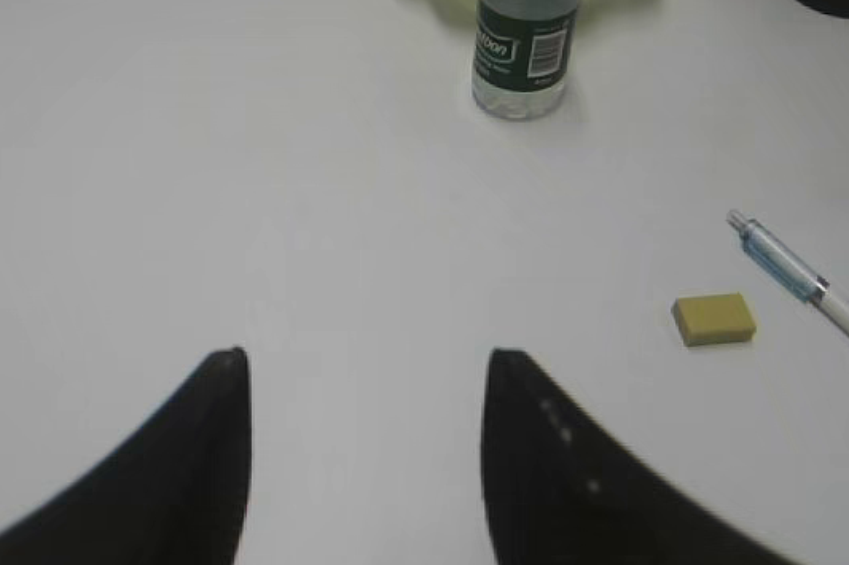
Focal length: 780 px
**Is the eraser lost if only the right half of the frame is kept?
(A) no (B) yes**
A

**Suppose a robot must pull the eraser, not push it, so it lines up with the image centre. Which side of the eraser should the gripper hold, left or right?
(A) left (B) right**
A

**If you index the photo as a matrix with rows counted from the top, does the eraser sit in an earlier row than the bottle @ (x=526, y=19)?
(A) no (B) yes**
A

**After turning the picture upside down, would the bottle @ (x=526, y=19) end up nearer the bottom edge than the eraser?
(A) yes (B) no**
A

